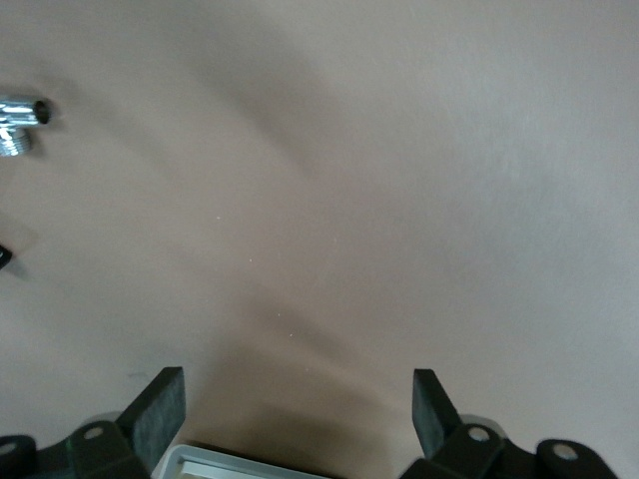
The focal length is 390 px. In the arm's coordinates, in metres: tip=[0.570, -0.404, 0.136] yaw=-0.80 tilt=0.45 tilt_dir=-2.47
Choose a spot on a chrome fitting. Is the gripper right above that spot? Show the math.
Chrome fitting: at (20, 120)
Going straight down, the gripper lands at: (316, 228)
Offset right in the picture ≈ -0.181 m
Offset up in the picture ≈ 0.085 m
Picture right, in the arm's axes = (cos(yaw), sin(yaw)) = (cos(-0.80), sin(-0.80)) = (0.697, -0.717)
Picture up, in the arm's axes = (-sin(yaw), cos(yaw)) = (0.717, 0.697)
Move = offset right × picture right + offset up × picture up = -0.181 × (0.697, -0.717) + 0.085 × (0.717, 0.697) = (-0.065, 0.189) m
Goal = tip + move = (0.570, -0.404) + (-0.065, 0.189) = (0.505, -0.215) m
Length of the move = √((-0.065)² + 0.189²) = 0.200 m
Lined up (within 0.02 m)? 0.200 ≥ 0.02, so no
